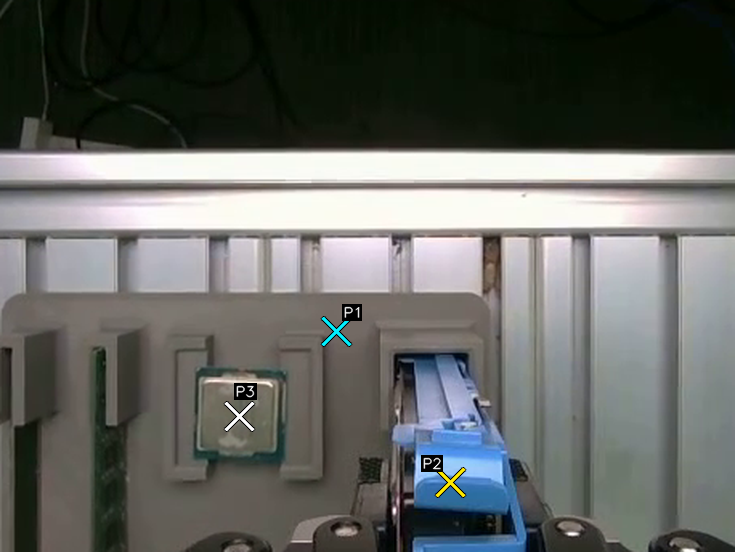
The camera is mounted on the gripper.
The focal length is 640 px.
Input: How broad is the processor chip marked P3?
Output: In reality, the processor chip marked P3 is 3.6cm wide.
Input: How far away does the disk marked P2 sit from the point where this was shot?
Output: The distance from the camera to the disk marked P2 is 11.9cm.
